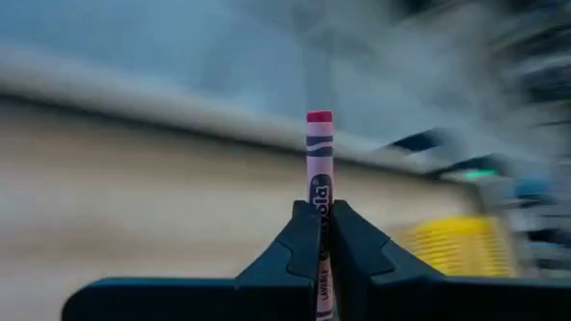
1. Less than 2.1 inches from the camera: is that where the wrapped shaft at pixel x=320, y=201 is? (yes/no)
No
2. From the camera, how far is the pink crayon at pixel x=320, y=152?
9.7 centimetres
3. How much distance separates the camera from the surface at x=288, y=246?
7.1 centimetres
